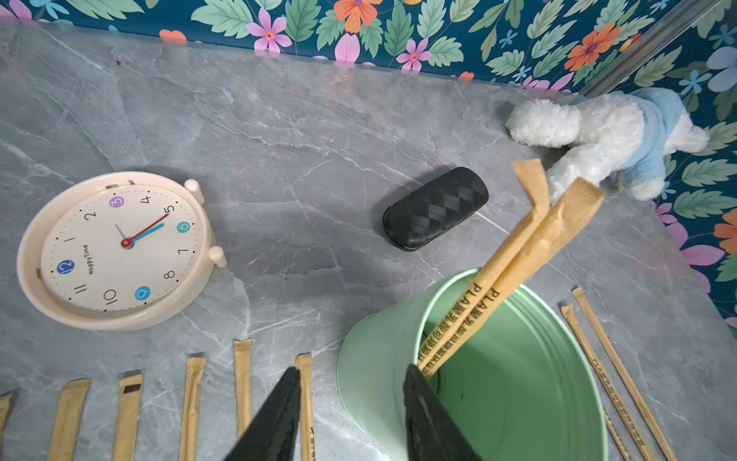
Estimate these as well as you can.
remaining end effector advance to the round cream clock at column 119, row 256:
11.5 cm
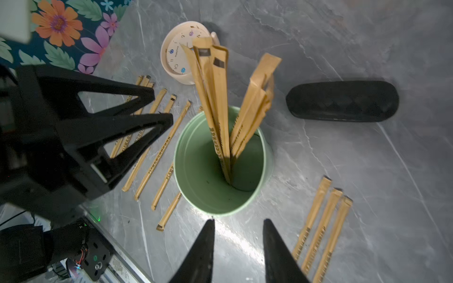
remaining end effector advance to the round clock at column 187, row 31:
35.8 cm
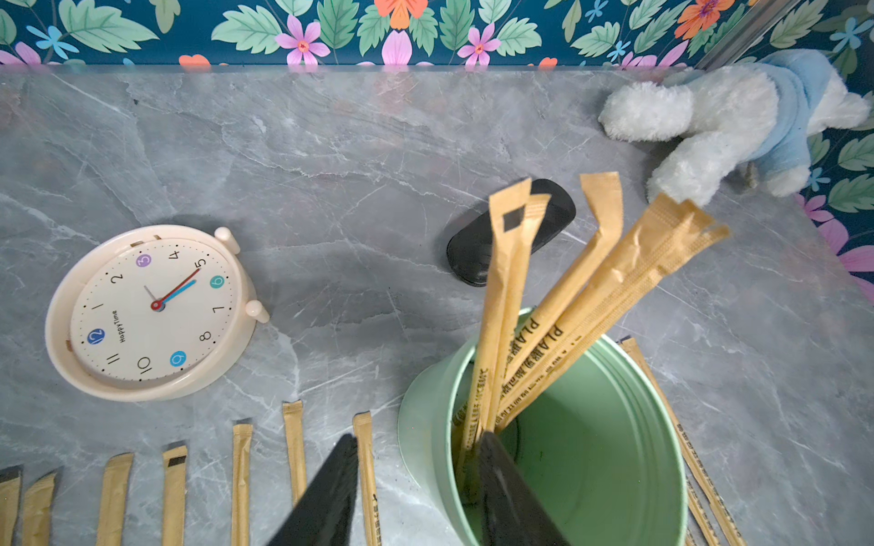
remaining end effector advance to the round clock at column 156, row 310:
12.9 cm
